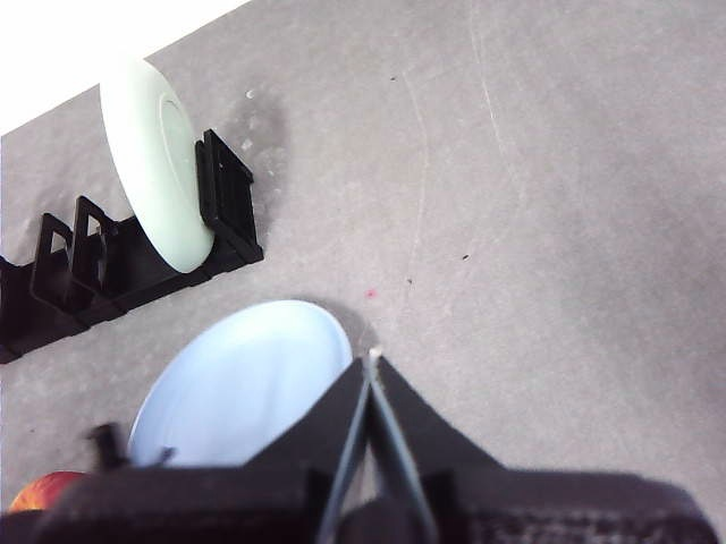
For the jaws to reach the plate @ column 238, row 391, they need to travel 0.12 metres to the left, 0.19 metres down and 0.27 metres forward.
